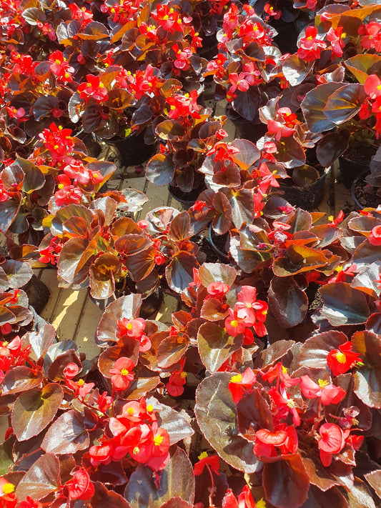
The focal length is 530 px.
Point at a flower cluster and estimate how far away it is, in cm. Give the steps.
Pixel: (134, 438)
Endpoints: (90, 448), (166, 431)
Apparent span = √((166 - 90)² + (448 - 431)²) = 78 px
True span ≈ 6.8 cm
Distance from the camera = focal length · true span / apparent span = 530 · 6.8 / 78 = 46.2 cm
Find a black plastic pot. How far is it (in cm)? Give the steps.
Pixel: (131, 148)
Endpoints: (102, 140), (153, 153)
Apparent span = √((153 - 102)² + (153 - 140)²) = 53 px
True span ≈ 10.2 cm
Distance from the camera = focal length · true span / apparent span = 530 · 10.2 / 53 = 102.0 cm
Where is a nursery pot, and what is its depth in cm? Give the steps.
Pixel: (145, 306)
Endpoints: (91, 301), (161, 303)
Apparent span = √((161 - 91)² + (303 - 301)²) = 70 px
True span ≈ 10.6 cm
Distance from the camera = focal length · true span / apparent span = 530 · 10.6 / 70 = 80.3 cm
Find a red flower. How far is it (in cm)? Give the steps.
Pixel: (321, 391)
Endpoints: (300, 384), (343, 397)
Apparent span = √((343 - 300)² + (397 - 384)²) = 45 px
True span ≈ 3.8 cm
Distance from the camera = focal length · true span / apparent span = 530 · 3.8 / 45 = 44.8 cm
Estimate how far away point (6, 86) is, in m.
1.001
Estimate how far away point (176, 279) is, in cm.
68.0
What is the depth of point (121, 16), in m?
1.023
